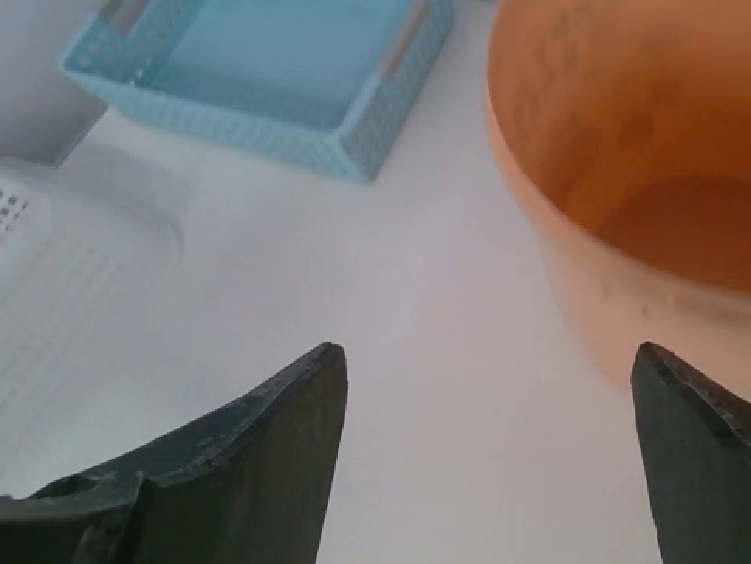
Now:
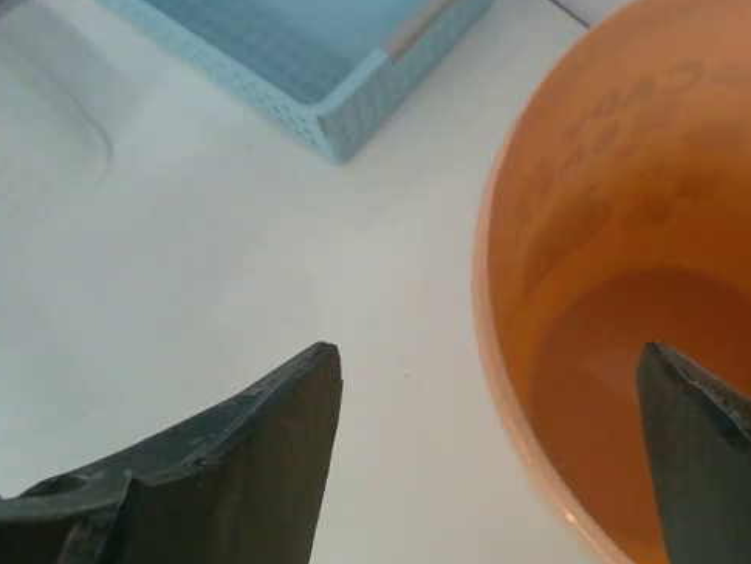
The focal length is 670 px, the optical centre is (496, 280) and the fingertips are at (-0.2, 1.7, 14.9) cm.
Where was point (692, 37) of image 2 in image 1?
out of view
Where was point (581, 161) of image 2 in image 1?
[556, 81]
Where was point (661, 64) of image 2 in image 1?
out of view
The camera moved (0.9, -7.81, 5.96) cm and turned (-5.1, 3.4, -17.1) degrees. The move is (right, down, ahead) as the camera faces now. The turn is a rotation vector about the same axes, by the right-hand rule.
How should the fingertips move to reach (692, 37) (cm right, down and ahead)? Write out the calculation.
Match in image 1: out of view, so can't triangulate
Depth: about 25.3 cm
Right of the camera = (x - centre x) * depth / focal length = (692 - 496) * 25.3 / 670 = 7.4 cm
Down from the camera = (y - centre y) * depth / focal length = (37 - 280) * 25.3 / 670 = -9.2 cm
From the fingertips = (right, down, depth) - fingertips = (7.4, -9.2, 25.3) - (-0.2, 1.7, 14.9) = (7.6, -10.9, 10.4) cm
Is that point where the fingertips would close? no
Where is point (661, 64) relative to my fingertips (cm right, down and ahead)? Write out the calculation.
Match in image 1: out of view, so can't triangulate
Depth: about 26.3 cm
Right of the camera = (x - centre x) * depth / focal length = (661 - 496) * 26.3 / 670 = 6.5 cm
Down from the camera = (y - centre y) * depth / focal length = (64 - 280) * 26.3 / 670 = -8.5 cm
From the fingertips = (right, down, depth) - fingertips = (6.5, -8.5, 26.3) - (-0.2, 1.7, 14.9) = (6.7, -10.2, 11.4) cm
Is that point where the fingertips would close? no
